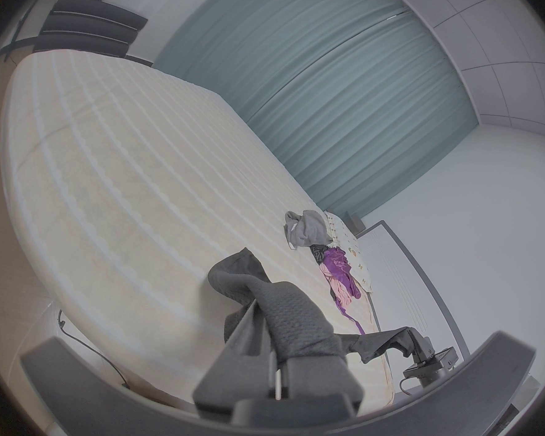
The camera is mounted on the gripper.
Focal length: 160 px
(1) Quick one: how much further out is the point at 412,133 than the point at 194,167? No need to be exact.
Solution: around 82 cm
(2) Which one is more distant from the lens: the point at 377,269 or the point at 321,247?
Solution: the point at 377,269
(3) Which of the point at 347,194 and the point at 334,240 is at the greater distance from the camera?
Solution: the point at 347,194
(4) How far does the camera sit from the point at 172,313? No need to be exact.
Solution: around 19 cm
